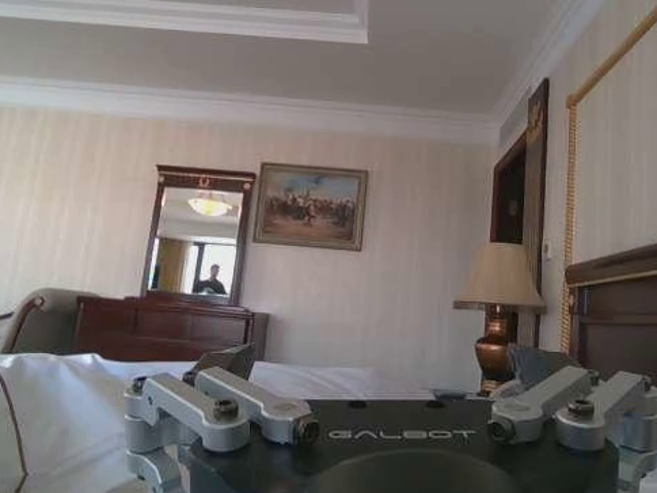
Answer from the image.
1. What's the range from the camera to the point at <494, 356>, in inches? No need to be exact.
roughly 95 inches
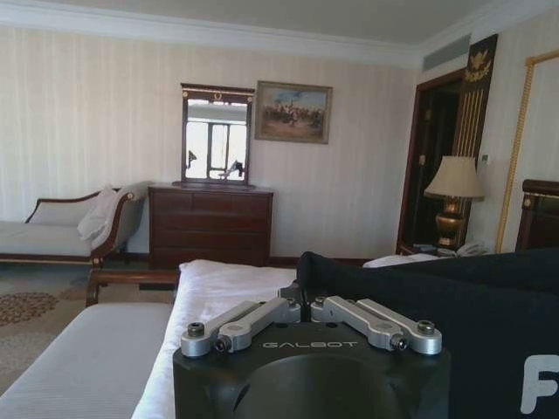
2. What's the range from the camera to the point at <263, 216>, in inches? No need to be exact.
roughly 131 inches
